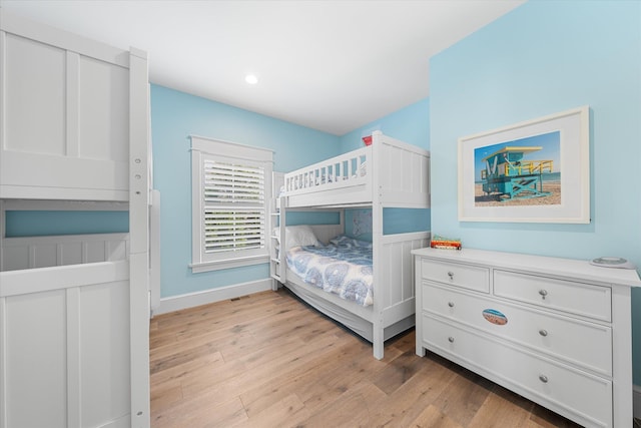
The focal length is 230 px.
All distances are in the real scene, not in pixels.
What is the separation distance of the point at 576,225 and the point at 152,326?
3530mm

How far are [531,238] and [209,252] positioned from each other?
3159 mm

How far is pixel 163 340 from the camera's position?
2012mm

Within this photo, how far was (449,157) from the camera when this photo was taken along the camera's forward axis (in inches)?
79.3

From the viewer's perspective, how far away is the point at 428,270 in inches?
67.6

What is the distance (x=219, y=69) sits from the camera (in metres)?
2.31

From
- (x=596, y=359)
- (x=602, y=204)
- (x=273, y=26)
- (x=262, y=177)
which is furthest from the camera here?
(x=262, y=177)

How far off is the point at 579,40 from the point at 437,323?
204 cm

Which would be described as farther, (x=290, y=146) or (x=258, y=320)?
(x=290, y=146)

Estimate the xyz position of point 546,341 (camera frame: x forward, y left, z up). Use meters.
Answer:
(1.20, -1.20, -0.67)

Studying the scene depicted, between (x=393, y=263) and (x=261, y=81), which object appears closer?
(x=393, y=263)

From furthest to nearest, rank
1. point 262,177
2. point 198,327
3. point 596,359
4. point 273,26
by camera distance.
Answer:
1. point 262,177
2. point 198,327
3. point 273,26
4. point 596,359

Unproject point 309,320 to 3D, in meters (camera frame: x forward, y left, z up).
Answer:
(2.36, 0.11, -1.11)

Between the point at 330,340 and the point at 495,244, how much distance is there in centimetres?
155

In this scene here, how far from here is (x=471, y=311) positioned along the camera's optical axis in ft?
4.87

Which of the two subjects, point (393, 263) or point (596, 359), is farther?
point (393, 263)

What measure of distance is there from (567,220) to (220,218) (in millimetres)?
3261

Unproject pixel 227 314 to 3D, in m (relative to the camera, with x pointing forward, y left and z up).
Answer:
(2.53, 1.03, -1.11)

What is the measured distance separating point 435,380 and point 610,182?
158 cm

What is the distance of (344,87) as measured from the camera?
2686 millimetres

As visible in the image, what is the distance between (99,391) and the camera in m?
0.78

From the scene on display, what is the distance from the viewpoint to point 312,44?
1988 millimetres

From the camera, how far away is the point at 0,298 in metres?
0.66
